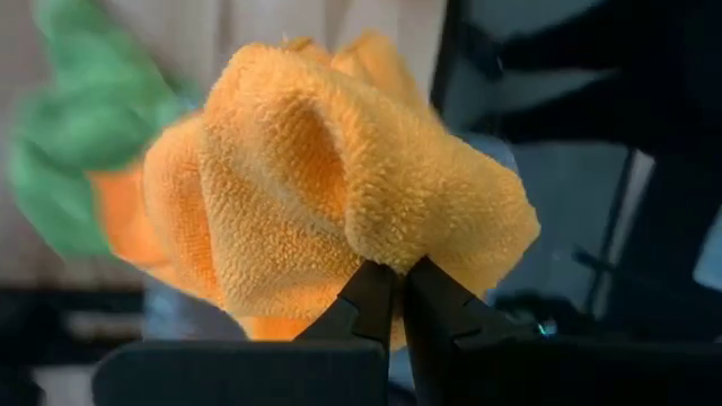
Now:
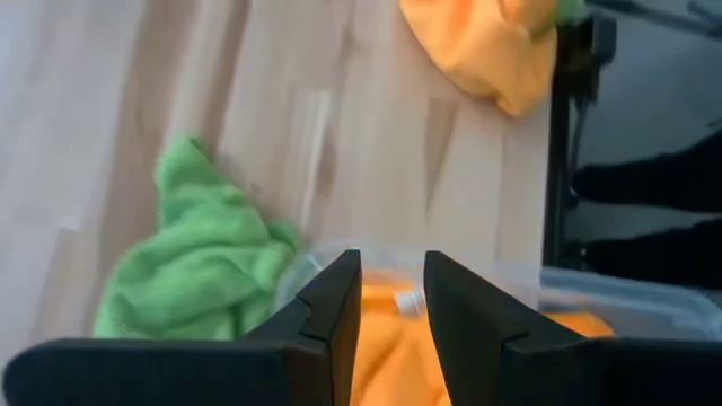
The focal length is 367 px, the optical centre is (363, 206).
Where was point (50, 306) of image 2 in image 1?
out of view
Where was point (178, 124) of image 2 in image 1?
out of view
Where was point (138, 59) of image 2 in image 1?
out of view
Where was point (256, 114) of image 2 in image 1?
out of view
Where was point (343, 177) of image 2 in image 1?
[246, 39]
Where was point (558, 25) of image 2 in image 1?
out of view
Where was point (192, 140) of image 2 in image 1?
out of view
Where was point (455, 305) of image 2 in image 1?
on the gripper
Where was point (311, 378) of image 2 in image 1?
on the gripper
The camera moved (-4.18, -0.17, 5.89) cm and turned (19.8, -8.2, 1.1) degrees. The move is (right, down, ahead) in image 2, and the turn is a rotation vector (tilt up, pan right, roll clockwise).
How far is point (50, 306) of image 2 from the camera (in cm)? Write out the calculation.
Match in image 1: out of view, so can't triangulate
Estimated depth ≈ 27.7 cm
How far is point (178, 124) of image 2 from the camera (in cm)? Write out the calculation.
Match in image 1: out of view, so can't triangulate
Estimated depth ≈ 31.2 cm
